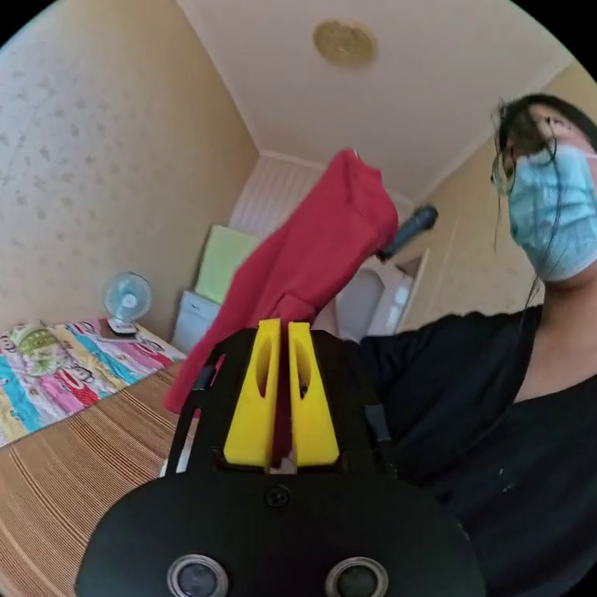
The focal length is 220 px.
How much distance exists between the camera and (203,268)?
2.331 metres

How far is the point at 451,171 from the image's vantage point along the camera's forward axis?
73.11 inches

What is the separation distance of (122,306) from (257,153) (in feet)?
8.211

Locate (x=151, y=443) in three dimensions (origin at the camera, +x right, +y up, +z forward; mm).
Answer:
(-514, -495, 557)

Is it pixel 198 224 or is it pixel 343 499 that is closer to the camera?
pixel 343 499

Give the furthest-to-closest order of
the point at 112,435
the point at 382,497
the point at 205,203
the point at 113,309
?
the point at 205,203 → the point at 113,309 → the point at 112,435 → the point at 382,497

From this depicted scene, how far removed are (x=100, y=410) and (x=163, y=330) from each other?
163.1 cm

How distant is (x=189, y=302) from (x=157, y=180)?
128.6cm

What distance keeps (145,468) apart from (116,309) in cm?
103.7

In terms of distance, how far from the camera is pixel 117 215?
107.2 centimetres

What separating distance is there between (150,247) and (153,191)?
452 millimetres

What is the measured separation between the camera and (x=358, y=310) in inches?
101.29

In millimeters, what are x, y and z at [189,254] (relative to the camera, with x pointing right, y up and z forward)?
(-1110, 479, 2114)

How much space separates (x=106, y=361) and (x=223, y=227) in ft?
6.116

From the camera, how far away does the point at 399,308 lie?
103.85 inches

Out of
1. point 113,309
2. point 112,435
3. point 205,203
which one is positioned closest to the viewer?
point 112,435

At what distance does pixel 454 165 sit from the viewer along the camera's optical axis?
1.748 metres

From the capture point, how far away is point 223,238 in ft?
7.662

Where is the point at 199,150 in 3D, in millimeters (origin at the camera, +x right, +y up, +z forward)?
(-822, 1298, 1572)

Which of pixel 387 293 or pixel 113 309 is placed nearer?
pixel 113 309

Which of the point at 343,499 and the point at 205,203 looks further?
the point at 205,203

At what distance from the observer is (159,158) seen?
1.203m

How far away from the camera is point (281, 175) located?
2.674 metres
